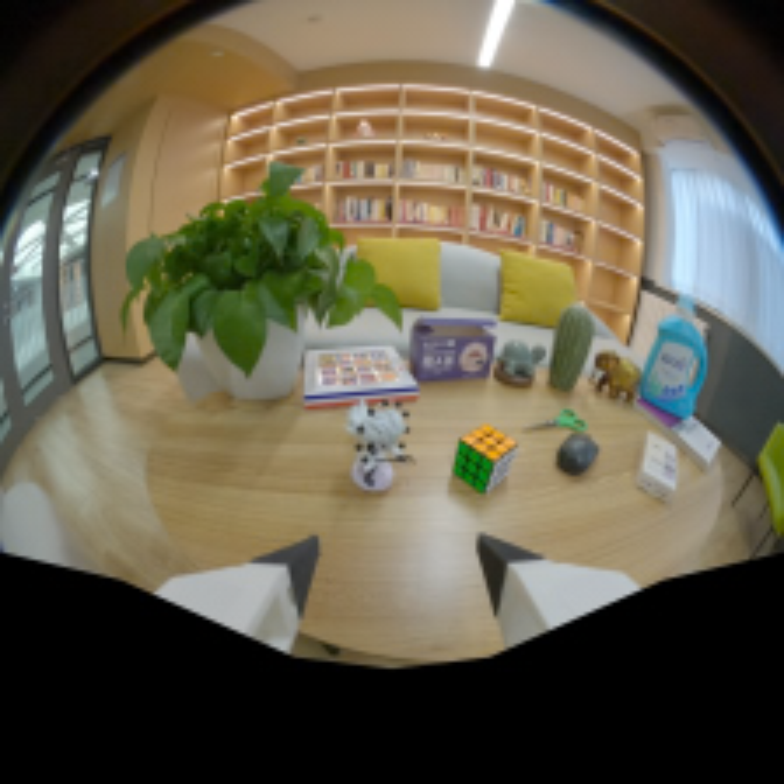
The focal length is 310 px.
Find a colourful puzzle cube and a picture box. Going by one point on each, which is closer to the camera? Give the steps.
Colourful puzzle cube: pixel (484, 460), depth ≈ 32.1 cm
Picture box: pixel (358, 372), depth ≈ 54.4 cm
Compare the depths: 32.1 < 54.4
Closer: colourful puzzle cube
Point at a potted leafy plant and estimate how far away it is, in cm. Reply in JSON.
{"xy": [253, 299], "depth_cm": 31.2}
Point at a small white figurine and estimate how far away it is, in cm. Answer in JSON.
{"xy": [376, 442], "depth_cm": 31.8}
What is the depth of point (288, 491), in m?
0.327
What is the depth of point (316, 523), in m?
0.292
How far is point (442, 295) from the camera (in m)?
1.370
